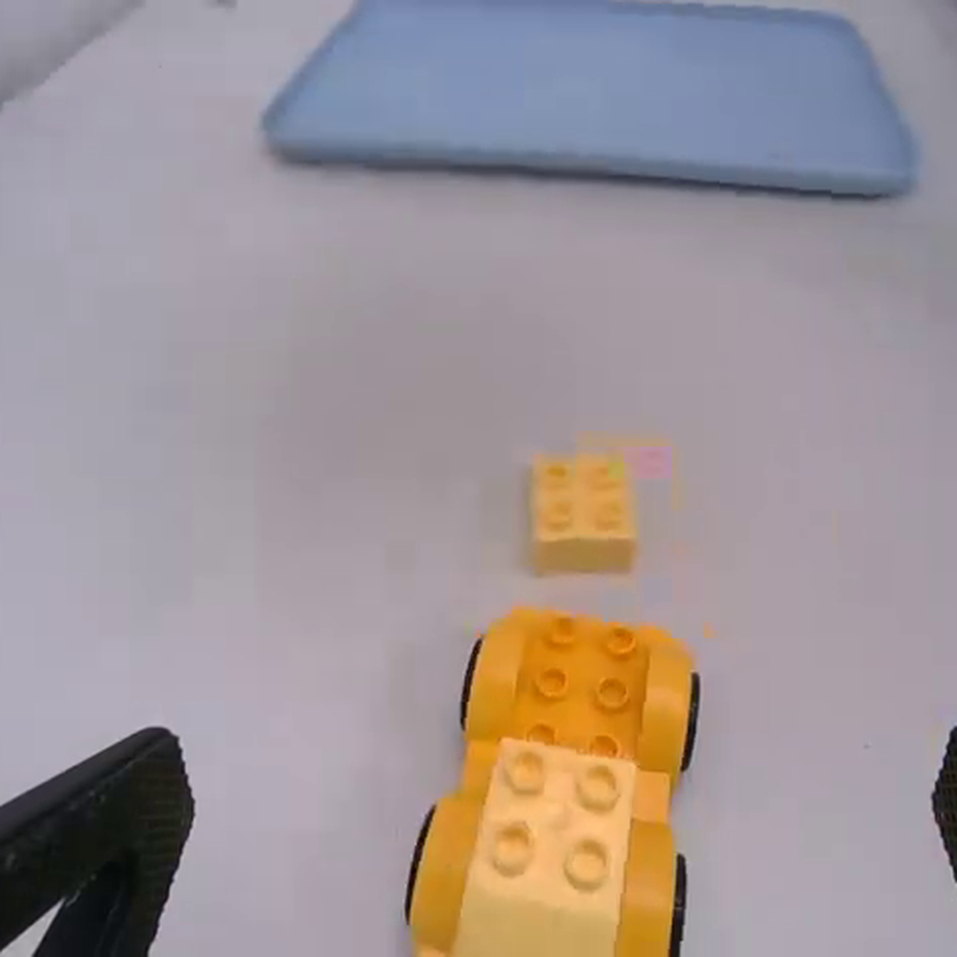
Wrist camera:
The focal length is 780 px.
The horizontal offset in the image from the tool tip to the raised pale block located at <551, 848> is 0.1 inches to the left.
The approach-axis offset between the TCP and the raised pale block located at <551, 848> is 1.7 inches.
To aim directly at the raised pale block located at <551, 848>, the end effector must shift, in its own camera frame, down.
